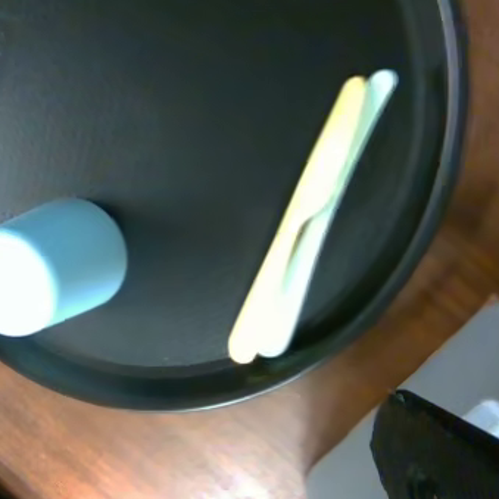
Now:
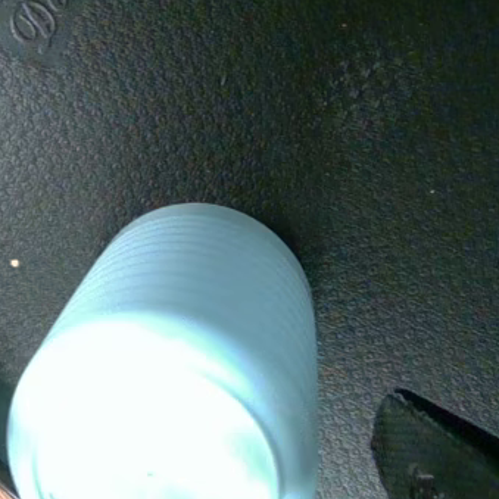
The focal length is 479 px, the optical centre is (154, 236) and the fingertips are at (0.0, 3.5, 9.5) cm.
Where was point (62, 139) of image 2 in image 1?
[0, 179]
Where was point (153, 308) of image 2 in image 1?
[10, 231]
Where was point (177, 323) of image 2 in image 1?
[16, 234]
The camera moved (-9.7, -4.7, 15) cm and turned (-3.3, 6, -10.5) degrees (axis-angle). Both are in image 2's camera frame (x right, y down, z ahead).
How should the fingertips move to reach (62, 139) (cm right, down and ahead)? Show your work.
Match in image 1: (0, 179)
Lens distortion: small
With the camera's turn undone = (0, 179) rotated by (3.3, -6, 10.5) degrees = (-43, 115)
Disparity in x = -43 - 62 = -105 px
Pixels from centre = -43 - 154 = -197 px
Depth = (focal length * move right - pixels from centre * move ahead) / disparity = (479 * (-9.7) - (-197) * 15) / (-105) = (-4646.3 - (-2955)) / (-105) = -1691.3 / (-105) = 16.1 cm
Right of the camera = (x - centre x) * depth / focal length = (62 - 154) * 16.1 / 479 = -3.1 cm
Down from the camera = (y - centre y) * depth / focal length = (139 - 236) * 16.1 / 479 = -3.3 cm
Offset = (right, down, depth) - fingertips = (-3.1, -3.3, 16.1) - (0.0, 3.5, 9.5) = (-3.1, -6.8, 6.6) cm
Between the fingers? no
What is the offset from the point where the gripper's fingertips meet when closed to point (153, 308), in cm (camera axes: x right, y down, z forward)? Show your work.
Match in image 1: (10, 231)
Lens distortion: small
With the camera's turn undone = (10, 231) rotated by (3.3, -6, 10.5) degrees = (-41, 171)
Disparity in x = -41 - 153 = -194 px
Pixels from centre = -41 - 154 = -195 px
Depth = (focal length * move right - pixels from centre * move ahead) / disparity = (479 * (-9.7) - (-195) * 15) / (-194) = (-4646.3 - (-2925)) / (-194) = -1721.3 / (-194) = 8.9 cm
Right of the camera = (x - centre x) * depth / focal length = (153 - 154) * 8.9 / 479 = 0.0 cm
Down from the camera = (y - centre y) * depth / focal length = (308 - 236) * 8.9 / 479 = 1.3 cm
Offset = (right, down, depth) - fingertips = (0.0, 1.3, 8.9) - (0.0, 3.5, 9.5) = (0.0, -2.2, -0.6) cm
Between the fingers? no
